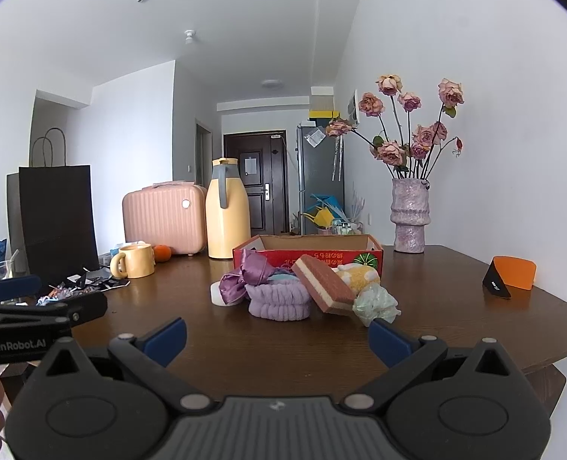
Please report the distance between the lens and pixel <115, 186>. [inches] 117.9 inches
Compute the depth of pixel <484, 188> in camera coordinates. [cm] 68.4 centimetres
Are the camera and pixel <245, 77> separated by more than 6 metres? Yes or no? No
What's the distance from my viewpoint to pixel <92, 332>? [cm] 34.8 centimetres
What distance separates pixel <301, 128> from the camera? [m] 3.343 metres
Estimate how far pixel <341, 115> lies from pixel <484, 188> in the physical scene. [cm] 286.5 centimetres
